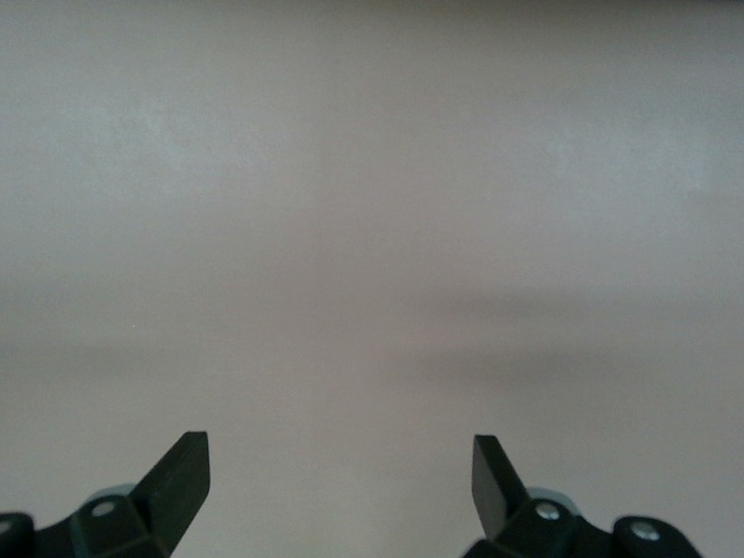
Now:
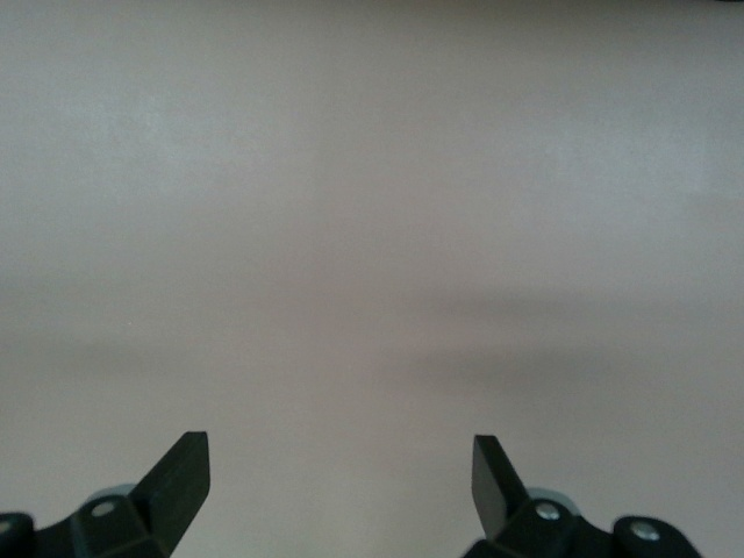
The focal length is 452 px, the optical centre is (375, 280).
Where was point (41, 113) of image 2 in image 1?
[43, 117]
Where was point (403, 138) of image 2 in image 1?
[405, 139]
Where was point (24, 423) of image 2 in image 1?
[29, 426]
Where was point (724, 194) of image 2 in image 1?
[725, 191]
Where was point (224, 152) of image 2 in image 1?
[226, 154]
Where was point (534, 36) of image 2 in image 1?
[533, 35]
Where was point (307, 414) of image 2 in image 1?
[311, 415]
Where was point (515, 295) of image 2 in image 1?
[517, 294]
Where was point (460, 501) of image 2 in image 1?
[465, 500]
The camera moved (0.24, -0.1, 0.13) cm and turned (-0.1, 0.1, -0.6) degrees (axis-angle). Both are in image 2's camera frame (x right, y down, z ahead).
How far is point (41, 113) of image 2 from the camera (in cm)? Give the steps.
Same point in image 1: (43, 117)
Lens distortion: small
With the camera's turn undone = (43, 117) rotated by (0.1, -0.1, 0.6) degrees = (43, 112)
Parallax in x = 43 - 41 = 2 px, too small to triangulate
Estimated depth ≈ 50.8 cm
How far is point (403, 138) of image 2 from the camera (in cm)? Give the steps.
Same point in image 1: (405, 139)
Lens distortion: small
With the camera's turn undone = (405, 139) rotated by (0.1, -0.1, 0.6) degrees = (406, 138)
Parallax in x = 406 - 403 = 3 px, too small to triangulate
Estimated depth ≈ 53.4 cm
